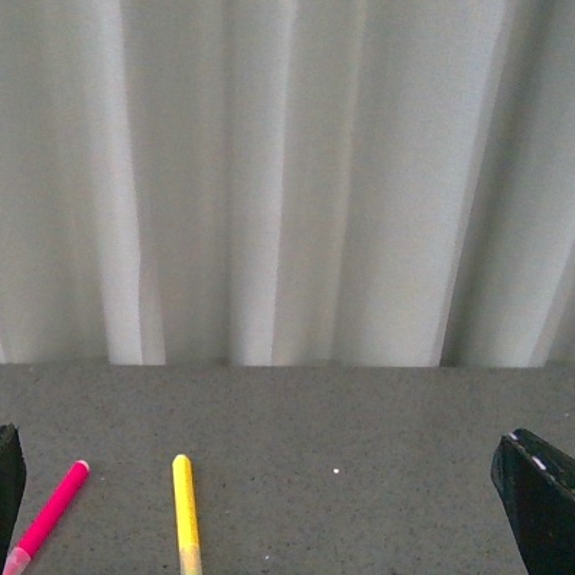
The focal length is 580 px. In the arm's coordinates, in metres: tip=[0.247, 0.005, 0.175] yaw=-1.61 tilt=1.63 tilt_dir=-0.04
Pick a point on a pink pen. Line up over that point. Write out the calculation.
Pink pen: at (41, 529)
Where the gripper would land: below the image
Gap right in the image ~ -0.138 m
Gap up in the image ~ 0.237 m
Image right, in the arm's axes = (cos(yaw), sin(yaw)) = (cos(-1.61), sin(-1.61)) = (-0.039, -0.999)
Image up, in the arm's axes = (-sin(yaw), cos(yaw)) = (0.999, -0.039)
Move = gap right * image right + gap up * image up = -0.138 * (-0.039, -0.999) + 0.237 * (0.999, -0.039) = (0.242, 0.129) m
Goal = tip + move = (0.247, 0.005) + (0.242, 0.129) = (0.489, 0.134) m
Distance to move = sqrt(0.242**2 + 0.129**2) = 0.274 m
Lined up before moving (within 0.02 m)? 0.274 >= 0.02, so no
